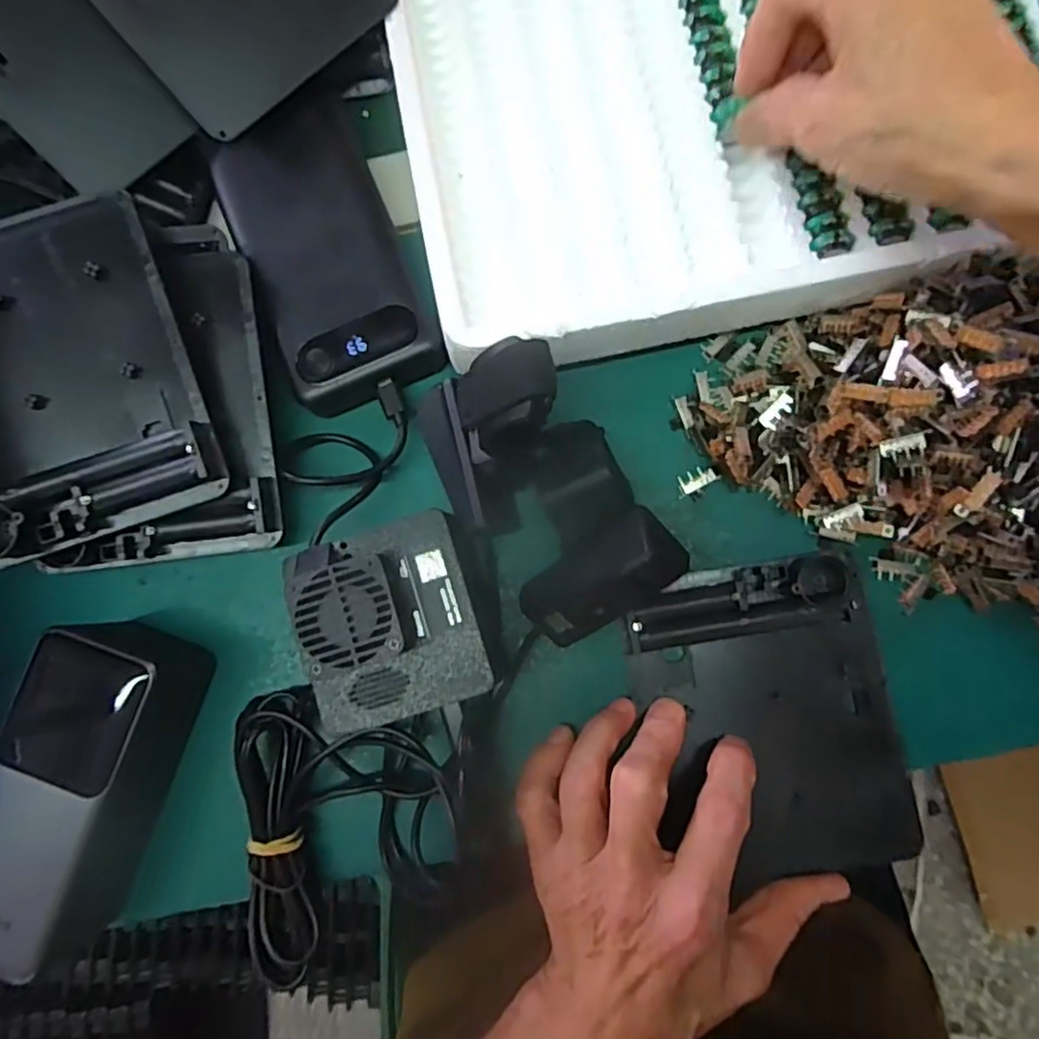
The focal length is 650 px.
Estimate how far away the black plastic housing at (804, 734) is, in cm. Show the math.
Endpoints: (727, 568), (802, 875)
Physical span: about 13.6 cm
Apparent span = sqrt((802 - 727)^2 + (875 - 568)^2) = 316 px
Depth = focal length * physical span / apparent span = 650 * 13.6 / 316 = 28.0 cm
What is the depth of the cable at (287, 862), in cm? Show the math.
Endpoints: (291, 686), (289, 992)
Physical span: about 13.2 cm
Apparent span = sqrt((291 - 289)^2 + (992 - 686)^2) = 306 px
Depth = focal length * physical span / apparent span = 650 * 13.2 / 306 = 28.0 cm
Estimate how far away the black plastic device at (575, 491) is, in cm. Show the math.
Endpoints: (473, 360), (639, 608)
Physical span: about 12.1 cm
Apparent span = sqrt((639 - 473)^2 + (608 - 360)^2) = 298 px
Depth = focal length * physical span / apparent span = 650 * 12.1 / 298 = 26.4 cm
